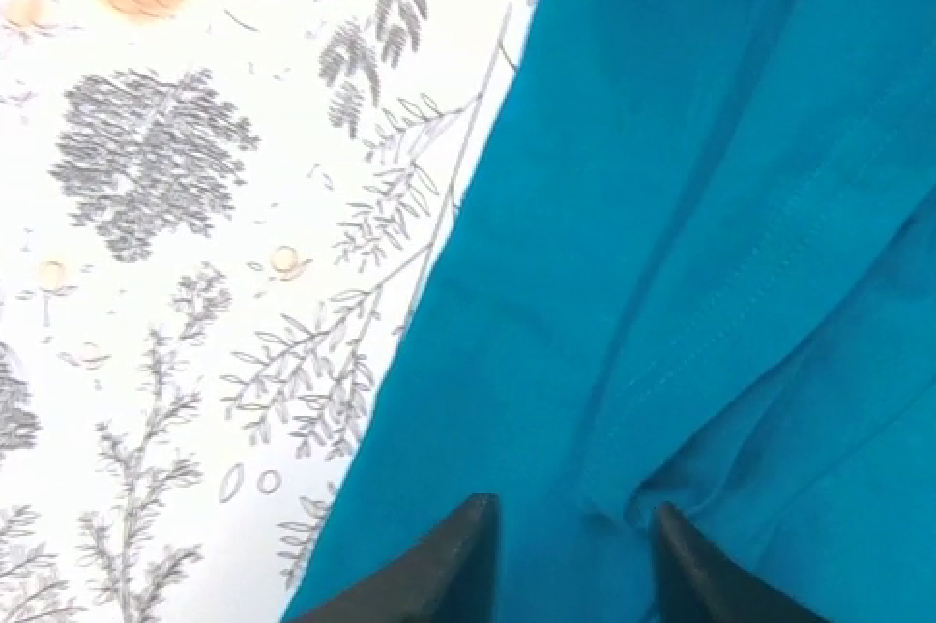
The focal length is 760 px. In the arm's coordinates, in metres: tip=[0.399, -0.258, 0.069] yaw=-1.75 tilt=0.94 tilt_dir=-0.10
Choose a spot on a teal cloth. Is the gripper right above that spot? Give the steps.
Teal cloth: at (826, 260)
Going straight down, the gripper lands at: (587, 506)
Gap right in the picture ≈ 0.058 m
Gap up in the picture ≈ 0.060 m
Picture right, in the arm's axes = (cos(yaw), sin(yaw)) = (cos(-1.75), sin(-1.75)) = (-0.178, -0.984)
Picture up, in the arm's axes = (-sin(yaw), cos(yaw)) = (0.984, -0.178)
Move = gap right · picture right + gap up · picture up = 0.058 · (-0.178, -0.984) + 0.060 · (0.984, -0.178) = (0.049, -0.068) m
Target = tip + move = (0.399, -0.258) + (0.049, -0.068) = (0.448, -0.326) m
Length of the move = √(0.049² + (-0.068)²) = 0.084 m
Lined up (within 0.02 m)? 0.084 ≥ 0.02, so no
